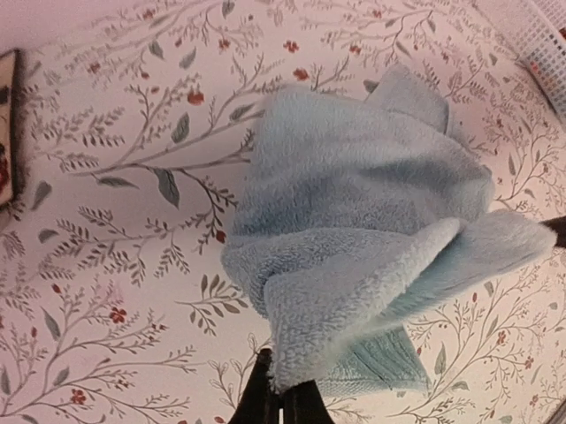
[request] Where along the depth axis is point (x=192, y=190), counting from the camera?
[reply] 9.4in.
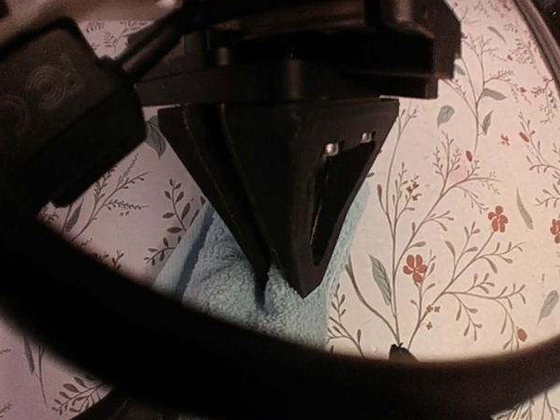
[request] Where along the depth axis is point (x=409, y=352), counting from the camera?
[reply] 5.8in.
